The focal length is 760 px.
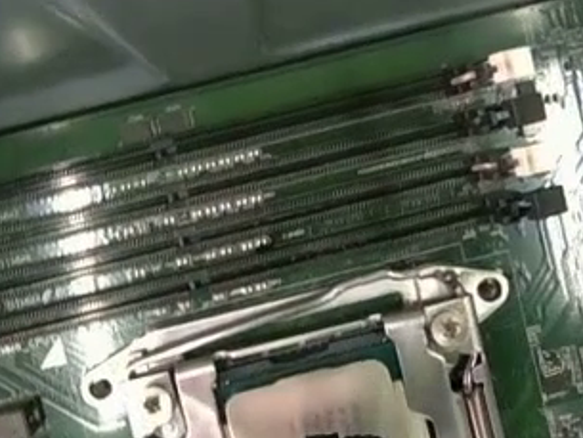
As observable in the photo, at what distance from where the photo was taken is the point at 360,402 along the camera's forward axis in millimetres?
174

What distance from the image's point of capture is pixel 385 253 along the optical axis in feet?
0.58

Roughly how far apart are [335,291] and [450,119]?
48 mm

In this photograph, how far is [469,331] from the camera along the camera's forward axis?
17.6cm

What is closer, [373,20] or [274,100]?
[373,20]

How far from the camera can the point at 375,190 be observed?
0.18m

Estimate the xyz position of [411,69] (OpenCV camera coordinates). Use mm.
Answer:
(28, -35, 174)

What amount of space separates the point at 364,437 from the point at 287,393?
22 mm

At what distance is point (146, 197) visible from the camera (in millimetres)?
175

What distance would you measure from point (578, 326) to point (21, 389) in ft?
0.43

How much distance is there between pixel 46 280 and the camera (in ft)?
0.58

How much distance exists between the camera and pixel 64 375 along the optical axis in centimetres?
17.9

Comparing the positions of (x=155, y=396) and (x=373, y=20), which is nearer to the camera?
(x=373, y=20)

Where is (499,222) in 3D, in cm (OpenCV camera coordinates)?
(4.9, 0.1, 17.8)

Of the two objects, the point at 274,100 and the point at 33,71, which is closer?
the point at 33,71

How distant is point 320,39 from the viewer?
158 millimetres

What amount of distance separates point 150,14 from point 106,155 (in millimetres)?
75

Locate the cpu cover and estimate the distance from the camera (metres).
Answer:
(161,425), 0.178 metres
